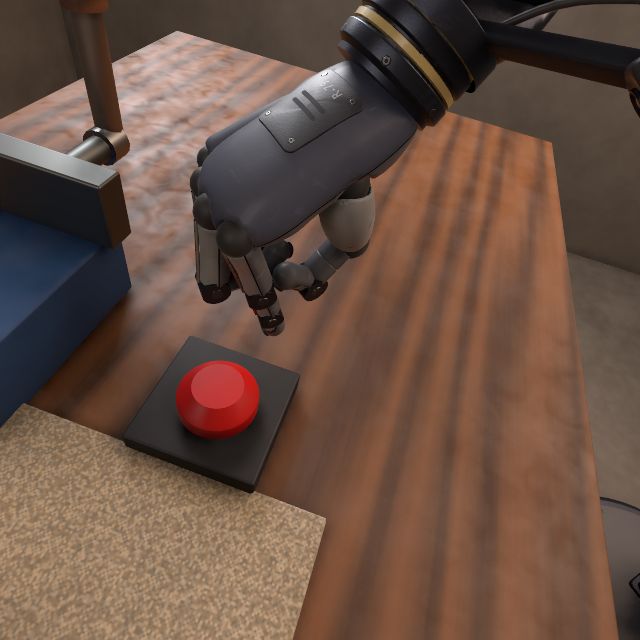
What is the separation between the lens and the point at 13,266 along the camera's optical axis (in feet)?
0.919

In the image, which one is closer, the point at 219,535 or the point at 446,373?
the point at 219,535

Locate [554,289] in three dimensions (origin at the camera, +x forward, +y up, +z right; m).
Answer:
(0.453, 0.031, 0.242)

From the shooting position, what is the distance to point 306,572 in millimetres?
244

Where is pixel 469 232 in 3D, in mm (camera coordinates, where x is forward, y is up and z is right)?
(495, 99, 168)

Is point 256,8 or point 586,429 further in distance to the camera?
point 256,8

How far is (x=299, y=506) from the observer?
0.271 m

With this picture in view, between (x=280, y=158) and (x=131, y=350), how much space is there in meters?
0.206

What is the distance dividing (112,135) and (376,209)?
0.901 feet

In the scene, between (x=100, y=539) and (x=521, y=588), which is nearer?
(x=100, y=539)

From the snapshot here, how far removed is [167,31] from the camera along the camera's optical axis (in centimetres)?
179.0

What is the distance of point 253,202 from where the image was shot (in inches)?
7.23

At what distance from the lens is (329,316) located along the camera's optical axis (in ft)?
1.239

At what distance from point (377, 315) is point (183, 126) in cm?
35.8

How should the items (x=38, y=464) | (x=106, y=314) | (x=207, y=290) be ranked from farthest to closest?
1. (x=106, y=314)
2. (x=38, y=464)
3. (x=207, y=290)

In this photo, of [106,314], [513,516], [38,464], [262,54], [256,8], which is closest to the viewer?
[38,464]

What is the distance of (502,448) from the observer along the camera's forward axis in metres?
0.321

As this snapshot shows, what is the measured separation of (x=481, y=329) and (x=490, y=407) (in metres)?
0.082

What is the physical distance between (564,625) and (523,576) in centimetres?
3.0

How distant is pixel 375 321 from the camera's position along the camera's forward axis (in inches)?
15.07

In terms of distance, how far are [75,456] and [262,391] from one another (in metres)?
0.118

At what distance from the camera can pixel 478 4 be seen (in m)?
0.175

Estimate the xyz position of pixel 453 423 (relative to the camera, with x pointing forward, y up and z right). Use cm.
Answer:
(32.8, -7.7, 10.0)
